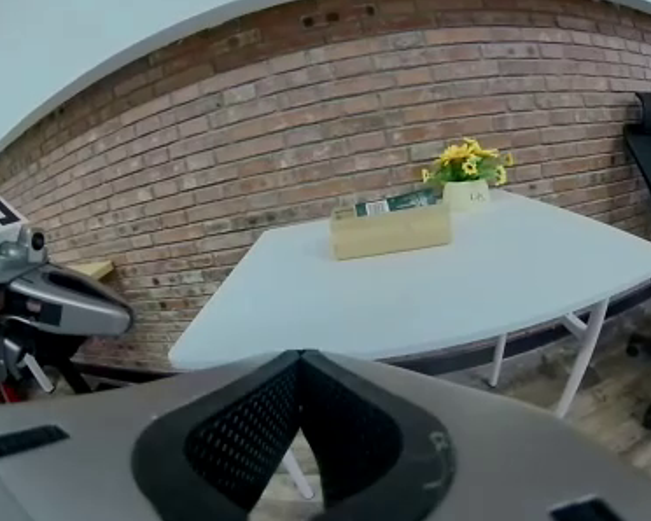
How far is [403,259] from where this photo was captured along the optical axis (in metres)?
0.48

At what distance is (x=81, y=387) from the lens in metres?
0.90

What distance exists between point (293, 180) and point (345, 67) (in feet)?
1.27

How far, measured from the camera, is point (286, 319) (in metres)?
0.38

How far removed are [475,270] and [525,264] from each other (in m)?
0.09

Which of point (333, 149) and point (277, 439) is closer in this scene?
point (277, 439)

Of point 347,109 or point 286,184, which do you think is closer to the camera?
point 347,109

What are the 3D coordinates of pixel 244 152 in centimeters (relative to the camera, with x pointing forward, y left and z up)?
(77.7, 25.9, 34.3)

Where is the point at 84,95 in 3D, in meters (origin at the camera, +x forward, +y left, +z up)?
(0.679, 0.947, 0.635)

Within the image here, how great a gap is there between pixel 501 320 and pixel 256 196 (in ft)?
2.47

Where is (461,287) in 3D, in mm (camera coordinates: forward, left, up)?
(366, -196, -42)

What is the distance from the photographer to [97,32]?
1.577 feet

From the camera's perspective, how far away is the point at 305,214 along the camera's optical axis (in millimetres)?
850

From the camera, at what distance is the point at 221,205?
2.780ft

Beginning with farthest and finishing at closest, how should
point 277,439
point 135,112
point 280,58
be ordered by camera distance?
point 135,112
point 280,58
point 277,439

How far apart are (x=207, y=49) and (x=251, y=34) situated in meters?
0.15

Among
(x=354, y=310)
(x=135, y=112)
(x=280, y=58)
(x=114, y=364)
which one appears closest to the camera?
(x=354, y=310)

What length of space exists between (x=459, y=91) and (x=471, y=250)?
1.861ft

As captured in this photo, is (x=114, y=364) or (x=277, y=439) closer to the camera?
(x=277, y=439)

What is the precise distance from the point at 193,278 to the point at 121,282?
0.40 m

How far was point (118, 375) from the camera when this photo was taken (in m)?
1.24

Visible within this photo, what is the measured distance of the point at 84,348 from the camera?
121.3 centimetres

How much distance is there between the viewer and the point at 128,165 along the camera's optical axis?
79.4 cm
